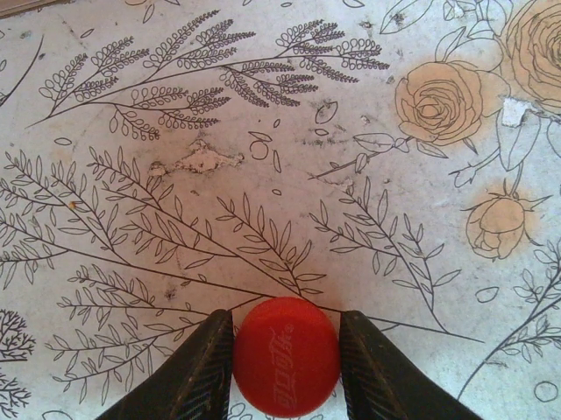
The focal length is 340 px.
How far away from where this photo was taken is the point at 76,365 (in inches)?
4.05

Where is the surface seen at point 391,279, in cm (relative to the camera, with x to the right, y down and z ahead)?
(3.2, 2.0, 9.9)

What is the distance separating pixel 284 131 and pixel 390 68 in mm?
38

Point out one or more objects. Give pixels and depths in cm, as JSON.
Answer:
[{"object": "red cap", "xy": [287, 372], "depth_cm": 8.7}]

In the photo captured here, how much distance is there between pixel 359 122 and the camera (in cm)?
10.3

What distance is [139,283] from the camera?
10.4cm

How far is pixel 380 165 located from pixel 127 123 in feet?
0.262

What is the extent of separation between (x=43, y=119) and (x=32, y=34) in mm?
30

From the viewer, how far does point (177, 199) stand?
10.5cm

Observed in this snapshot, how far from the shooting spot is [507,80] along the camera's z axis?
4.00 inches

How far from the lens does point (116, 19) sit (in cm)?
11.1

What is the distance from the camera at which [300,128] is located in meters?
0.104

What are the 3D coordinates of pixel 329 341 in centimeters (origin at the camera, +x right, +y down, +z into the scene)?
(1.3, 3.5, 9.0)

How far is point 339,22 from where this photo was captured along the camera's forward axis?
0.106 metres
